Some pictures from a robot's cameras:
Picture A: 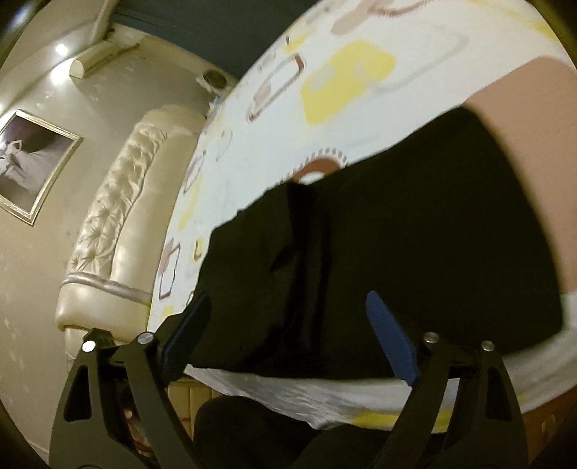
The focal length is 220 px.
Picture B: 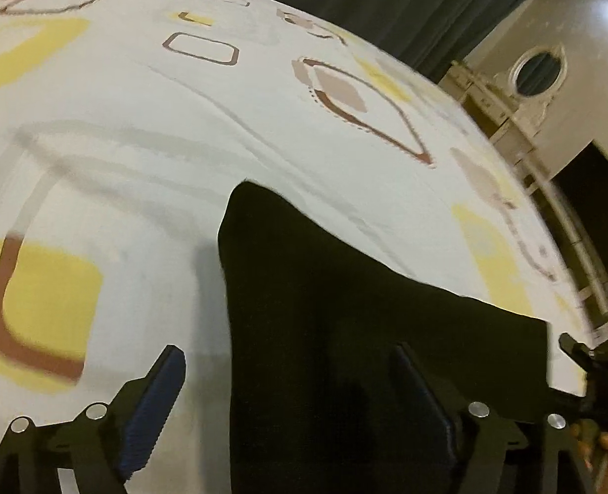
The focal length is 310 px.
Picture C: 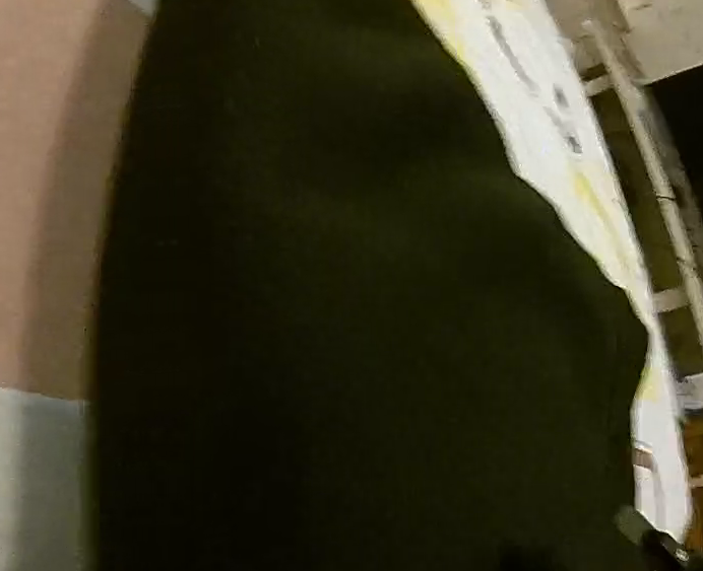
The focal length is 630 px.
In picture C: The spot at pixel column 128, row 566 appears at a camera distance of 87 millimeters.
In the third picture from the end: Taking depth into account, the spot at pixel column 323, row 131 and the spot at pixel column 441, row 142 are 187 millimeters apart.
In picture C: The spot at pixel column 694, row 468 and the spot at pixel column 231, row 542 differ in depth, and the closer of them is the spot at pixel column 231, row 542.
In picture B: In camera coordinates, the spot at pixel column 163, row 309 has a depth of 142 millimeters.
